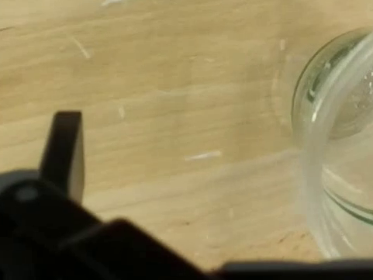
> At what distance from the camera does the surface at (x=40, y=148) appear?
about 10.6 inches
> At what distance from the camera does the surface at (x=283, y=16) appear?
about 10.3 inches
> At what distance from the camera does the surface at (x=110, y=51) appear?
about 10.2 inches
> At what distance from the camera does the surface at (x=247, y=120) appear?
about 10.8 inches
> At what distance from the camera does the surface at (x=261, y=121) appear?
about 10.8 inches
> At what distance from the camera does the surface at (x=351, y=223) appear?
about 11.6 inches
